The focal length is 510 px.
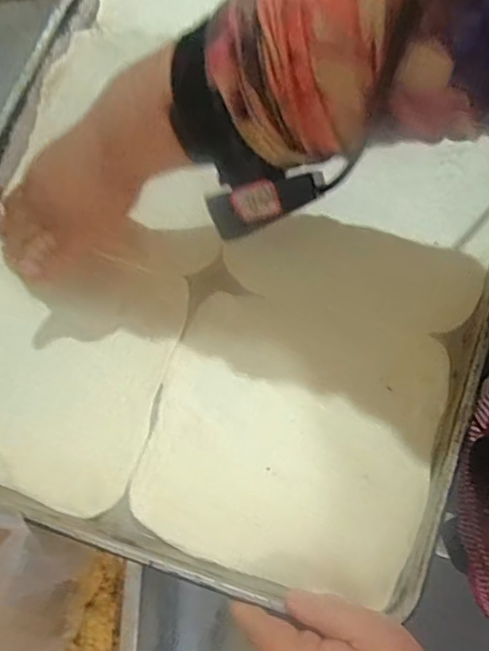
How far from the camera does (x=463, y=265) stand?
13.85 inches

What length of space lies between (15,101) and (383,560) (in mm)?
442

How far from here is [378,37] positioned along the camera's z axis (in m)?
0.241

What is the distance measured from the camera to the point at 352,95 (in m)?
0.260

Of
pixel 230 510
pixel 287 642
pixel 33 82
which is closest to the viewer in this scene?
pixel 287 642

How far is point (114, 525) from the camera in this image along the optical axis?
0.336m

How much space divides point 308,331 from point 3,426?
0.224 meters

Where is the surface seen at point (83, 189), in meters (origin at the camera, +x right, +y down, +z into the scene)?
(-0.091, -0.074, 0.332)

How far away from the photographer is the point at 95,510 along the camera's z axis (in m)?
0.334

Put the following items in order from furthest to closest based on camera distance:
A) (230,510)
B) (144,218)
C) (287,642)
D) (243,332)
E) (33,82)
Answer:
1. (33,82)
2. (144,218)
3. (243,332)
4. (230,510)
5. (287,642)

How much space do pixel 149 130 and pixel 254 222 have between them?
0.074 meters

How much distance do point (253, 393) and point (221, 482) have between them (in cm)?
6.4

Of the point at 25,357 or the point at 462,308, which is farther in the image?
the point at 25,357

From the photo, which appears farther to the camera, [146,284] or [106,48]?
[106,48]

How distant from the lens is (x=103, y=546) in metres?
0.307

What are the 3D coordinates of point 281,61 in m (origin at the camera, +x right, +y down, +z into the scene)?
(0.020, -0.117, 0.261)

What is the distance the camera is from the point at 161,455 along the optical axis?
33.5 cm

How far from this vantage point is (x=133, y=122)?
0.315 m

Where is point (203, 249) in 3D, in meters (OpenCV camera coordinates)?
(-0.028, -0.050, 0.397)

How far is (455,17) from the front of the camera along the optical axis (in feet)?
0.737

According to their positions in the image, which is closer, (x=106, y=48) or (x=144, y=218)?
(x=144, y=218)

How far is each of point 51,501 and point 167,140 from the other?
237 millimetres

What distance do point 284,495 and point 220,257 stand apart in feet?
0.587
